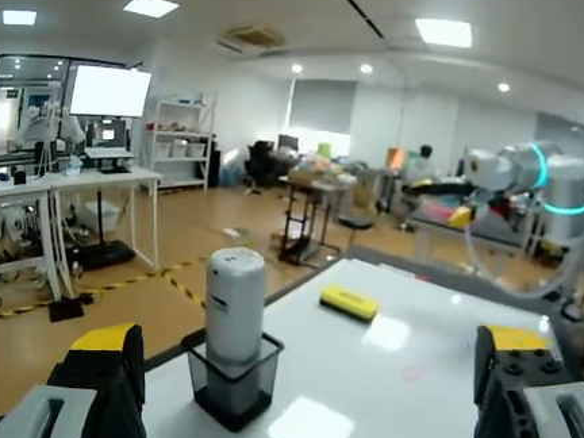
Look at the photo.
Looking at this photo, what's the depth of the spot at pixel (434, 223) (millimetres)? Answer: From where the picture was taken, the spot at pixel (434, 223) is about 1497 millimetres away.
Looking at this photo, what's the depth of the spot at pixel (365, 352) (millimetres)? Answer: From where the picture was taken, the spot at pixel (365, 352) is about 412 millimetres away.
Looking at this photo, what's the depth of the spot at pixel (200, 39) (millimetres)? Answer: From where the picture was taken, the spot at pixel (200, 39) is about 3875 millimetres away.
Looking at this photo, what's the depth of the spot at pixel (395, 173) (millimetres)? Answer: From where the picture was taken, the spot at pixel (395, 173) is about 4472 millimetres away.
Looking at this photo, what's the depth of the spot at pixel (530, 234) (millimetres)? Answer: From where the picture was taken, the spot at pixel (530, 234) is about 3116 millimetres away.
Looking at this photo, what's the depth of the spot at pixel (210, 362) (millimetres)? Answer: From where the picture was taken, the spot at pixel (210, 362) is about 235 millimetres away.
